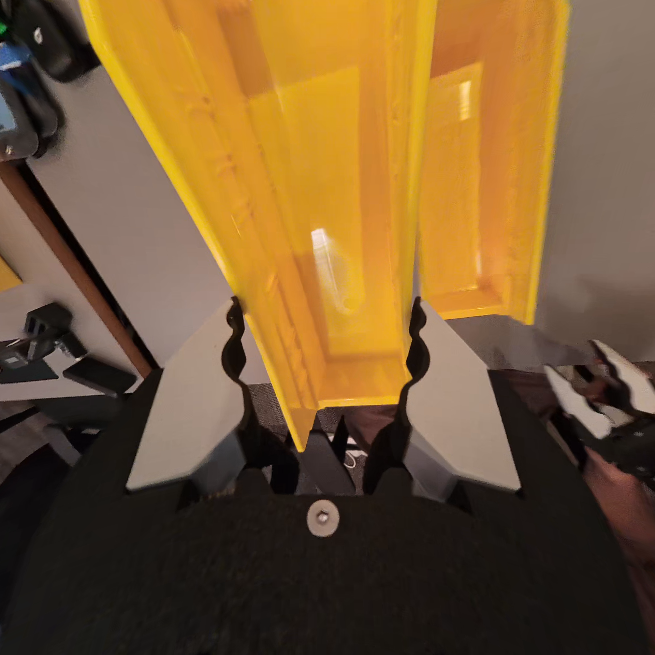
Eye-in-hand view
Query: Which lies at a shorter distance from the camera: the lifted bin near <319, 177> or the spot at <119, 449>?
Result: spot at <119, 449>
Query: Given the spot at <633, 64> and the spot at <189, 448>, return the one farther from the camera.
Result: spot at <633, 64>
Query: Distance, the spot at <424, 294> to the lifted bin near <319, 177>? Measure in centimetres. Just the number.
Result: 22.8
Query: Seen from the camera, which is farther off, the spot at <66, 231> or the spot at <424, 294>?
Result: spot at <66, 231>
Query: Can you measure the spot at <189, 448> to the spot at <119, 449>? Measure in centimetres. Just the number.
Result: 1.7
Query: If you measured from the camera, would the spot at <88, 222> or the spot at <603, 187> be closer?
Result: spot at <603, 187>
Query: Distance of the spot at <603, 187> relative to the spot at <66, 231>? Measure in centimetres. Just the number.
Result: 88.2
